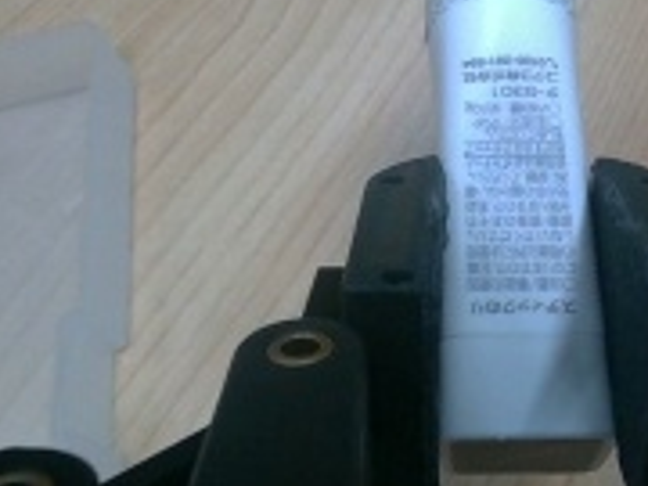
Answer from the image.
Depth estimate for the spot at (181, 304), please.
Close to 16.9 cm.

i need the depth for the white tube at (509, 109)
It's 10.3 cm away.

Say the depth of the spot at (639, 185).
About 9.0 cm from the camera.

